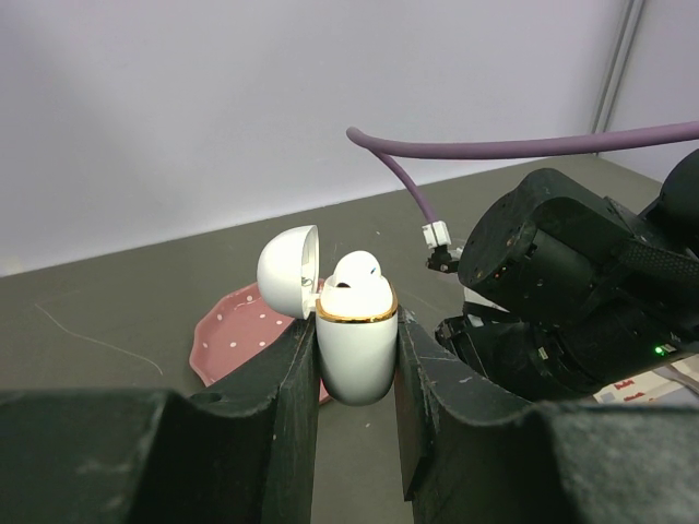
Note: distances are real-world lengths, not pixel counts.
[INFO] the spot at (592, 104) distance from the spot at (144, 163): 35 inches
[INFO] depth at the spot at (592, 104): 35 inches
[INFO] which farther the spot at (400, 374) vs the spot at (144, 163): The spot at (144, 163)
[INFO] camera-to-spot at (648, 226) distance: 8 inches
